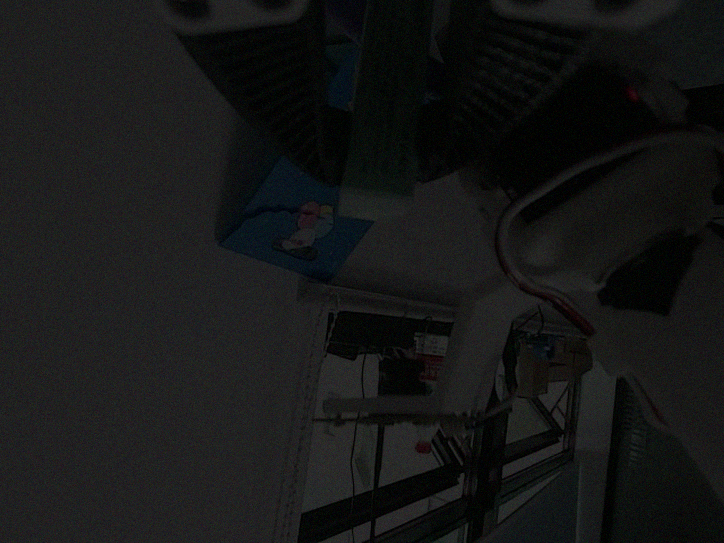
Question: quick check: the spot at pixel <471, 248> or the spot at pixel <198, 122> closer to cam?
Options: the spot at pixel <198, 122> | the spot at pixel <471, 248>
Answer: the spot at pixel <198, 122>

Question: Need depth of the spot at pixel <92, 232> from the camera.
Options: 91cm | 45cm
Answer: 45cm

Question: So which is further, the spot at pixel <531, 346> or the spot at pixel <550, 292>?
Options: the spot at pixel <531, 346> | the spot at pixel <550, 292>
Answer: the spot at pixel <531, 346>

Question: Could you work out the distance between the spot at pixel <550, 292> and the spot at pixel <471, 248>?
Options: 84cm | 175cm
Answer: 84cm

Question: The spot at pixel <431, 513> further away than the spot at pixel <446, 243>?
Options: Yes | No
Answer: Yes

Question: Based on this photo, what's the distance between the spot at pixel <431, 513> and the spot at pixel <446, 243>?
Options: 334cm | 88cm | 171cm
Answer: 88cm

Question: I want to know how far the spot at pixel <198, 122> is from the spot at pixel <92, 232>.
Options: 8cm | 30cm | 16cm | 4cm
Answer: 16cm

